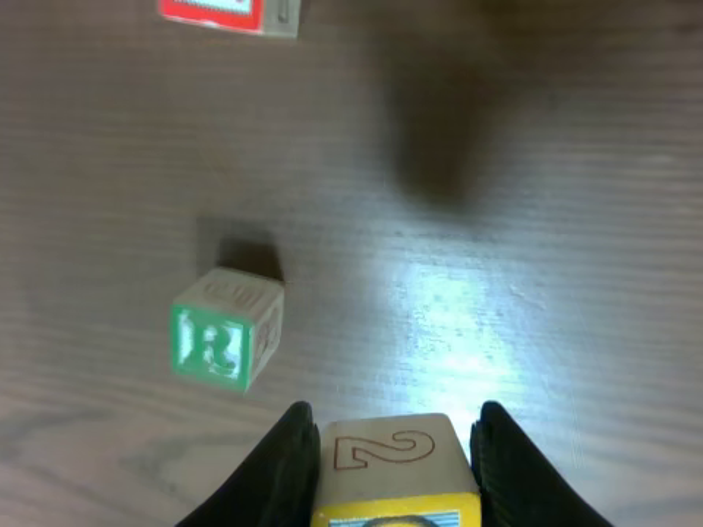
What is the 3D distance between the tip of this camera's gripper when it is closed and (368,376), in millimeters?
99

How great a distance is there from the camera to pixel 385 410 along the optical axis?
0.198 metres

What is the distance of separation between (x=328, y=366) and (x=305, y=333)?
0.017 m

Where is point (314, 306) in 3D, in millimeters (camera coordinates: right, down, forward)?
(-14, 17, 186)

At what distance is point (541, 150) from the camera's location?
0.143 metres

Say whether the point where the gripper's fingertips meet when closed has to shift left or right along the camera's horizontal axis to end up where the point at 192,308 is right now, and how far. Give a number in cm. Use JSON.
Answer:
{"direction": "left", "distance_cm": 5.9}

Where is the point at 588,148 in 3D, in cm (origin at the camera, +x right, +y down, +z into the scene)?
(7.2, -3.5, 13.9)

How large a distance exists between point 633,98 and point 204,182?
144 millimetres

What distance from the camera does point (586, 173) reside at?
14.2 cm

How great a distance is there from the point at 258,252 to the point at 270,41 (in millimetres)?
73

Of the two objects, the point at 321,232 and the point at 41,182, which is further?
the point at 41,182

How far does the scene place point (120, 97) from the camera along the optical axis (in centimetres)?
17.3

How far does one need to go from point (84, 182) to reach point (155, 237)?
0.112 ft

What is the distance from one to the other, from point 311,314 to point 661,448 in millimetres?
144

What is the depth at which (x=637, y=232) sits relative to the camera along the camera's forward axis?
0.475 feet

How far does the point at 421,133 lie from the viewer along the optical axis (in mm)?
151

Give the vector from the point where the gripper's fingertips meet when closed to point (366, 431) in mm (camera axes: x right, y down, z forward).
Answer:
(-3, 0, 0)

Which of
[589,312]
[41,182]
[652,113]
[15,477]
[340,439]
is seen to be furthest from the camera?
[15,477]

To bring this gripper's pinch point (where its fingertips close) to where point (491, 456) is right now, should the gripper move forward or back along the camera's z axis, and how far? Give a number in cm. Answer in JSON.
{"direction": "back", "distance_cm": 2.3}

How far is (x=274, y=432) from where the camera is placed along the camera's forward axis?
0.083m

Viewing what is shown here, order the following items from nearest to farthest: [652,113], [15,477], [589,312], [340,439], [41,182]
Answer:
[340,439] < [652,113] < [589,312] < [41,182] < [15,477]

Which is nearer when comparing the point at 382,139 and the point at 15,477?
the point at 382,139

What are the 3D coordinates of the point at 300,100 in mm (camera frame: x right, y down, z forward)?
(-16, -53, 157)

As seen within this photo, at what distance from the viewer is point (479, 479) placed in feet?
0.214

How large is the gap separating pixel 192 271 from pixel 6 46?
0.330 ft

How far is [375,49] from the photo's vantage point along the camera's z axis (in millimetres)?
145

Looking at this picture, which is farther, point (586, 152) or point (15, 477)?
point (15, 477)
